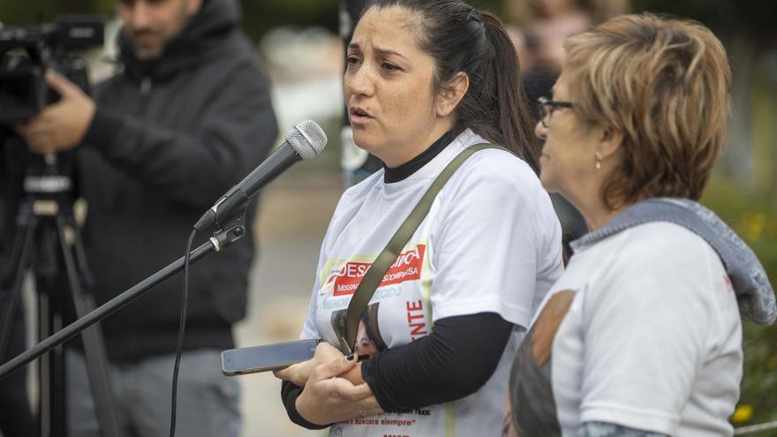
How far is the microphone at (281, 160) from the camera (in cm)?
462.1
